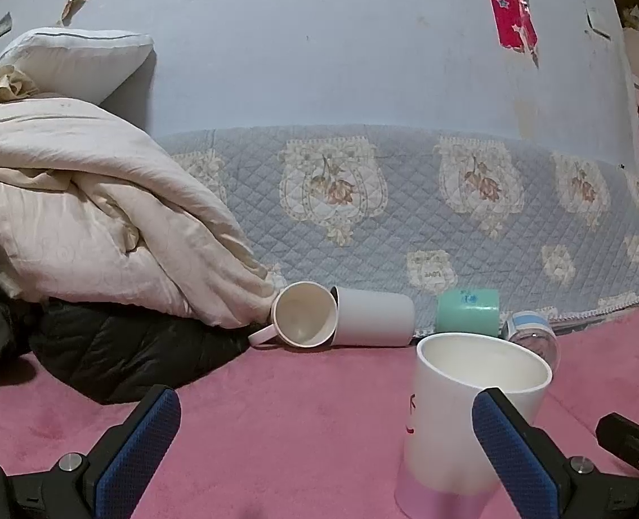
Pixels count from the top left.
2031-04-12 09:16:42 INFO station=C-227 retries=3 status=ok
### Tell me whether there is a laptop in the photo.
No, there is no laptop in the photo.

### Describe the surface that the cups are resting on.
The cups are resting on a soft pink fabric surface.

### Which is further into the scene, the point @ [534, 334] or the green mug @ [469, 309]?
The green mug is the more distant one.

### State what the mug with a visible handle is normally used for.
Holding drinks

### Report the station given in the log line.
The station in the log line is C-227.

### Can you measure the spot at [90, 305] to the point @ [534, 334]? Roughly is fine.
Roughly 20 in in a straight line.

